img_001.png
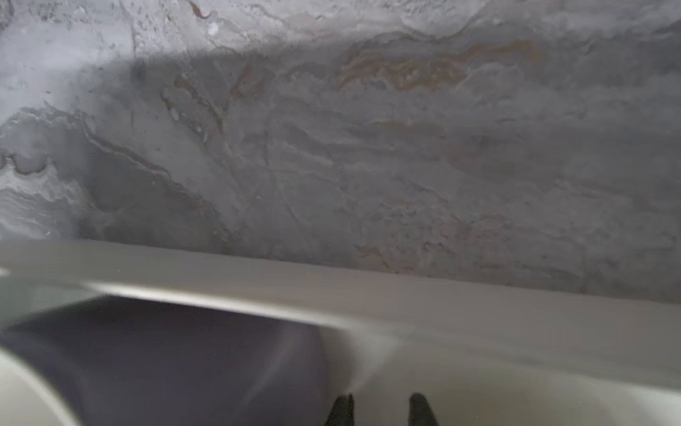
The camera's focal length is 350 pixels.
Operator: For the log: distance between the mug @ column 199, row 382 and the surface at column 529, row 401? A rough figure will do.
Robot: Somewhere around 104 millimeters.
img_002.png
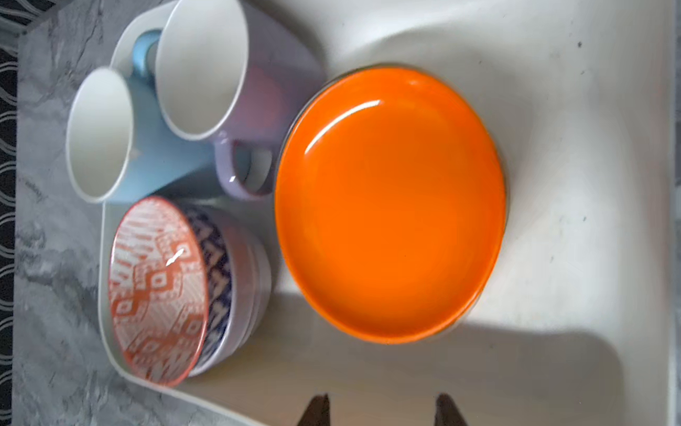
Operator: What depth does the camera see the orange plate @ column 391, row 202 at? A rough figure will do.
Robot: Its depth is about 216 millimeters.
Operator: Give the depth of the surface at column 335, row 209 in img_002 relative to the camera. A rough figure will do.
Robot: Approximately 235 millimeters.
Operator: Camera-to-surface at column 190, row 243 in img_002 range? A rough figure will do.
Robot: Approximately 225 millimeters.
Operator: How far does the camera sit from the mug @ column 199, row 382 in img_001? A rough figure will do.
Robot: I'd estimate 87 millimeters.
